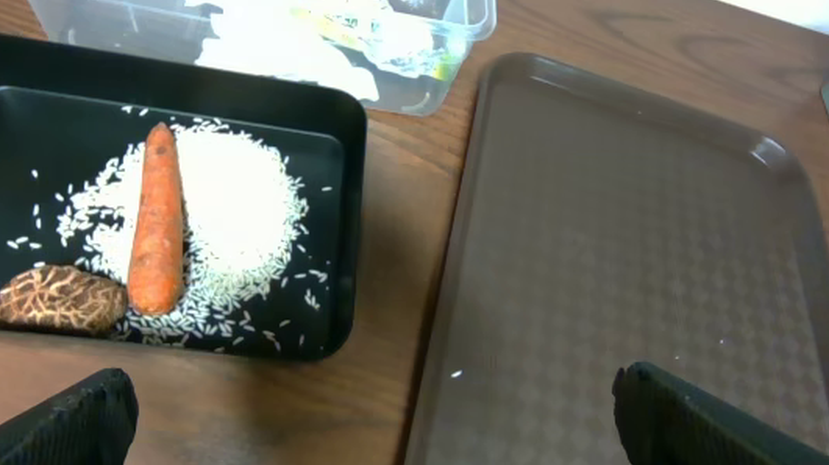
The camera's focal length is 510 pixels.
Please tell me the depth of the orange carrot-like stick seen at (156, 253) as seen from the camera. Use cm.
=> Around 28cm.
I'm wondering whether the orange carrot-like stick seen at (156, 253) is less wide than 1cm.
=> No.
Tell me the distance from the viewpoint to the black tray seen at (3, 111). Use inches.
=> Around 13in.
